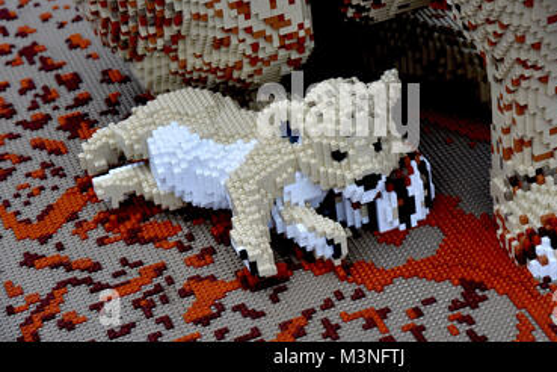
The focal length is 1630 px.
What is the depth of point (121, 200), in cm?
246.1
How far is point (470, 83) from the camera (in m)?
2.588
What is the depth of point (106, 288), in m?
2.319
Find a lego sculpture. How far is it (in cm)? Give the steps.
Position in the image: (267, 165)
Opposite edges: (83, 150), (430, 183)
Apparent size = sqrt((430 - 83)^2 + (183 - 150)^2) = 349 px
True size ≈ 50.0 cm
Distance = focal length * true size / apparent size = 1630 * 50.0 / 349 = 233.5 cm
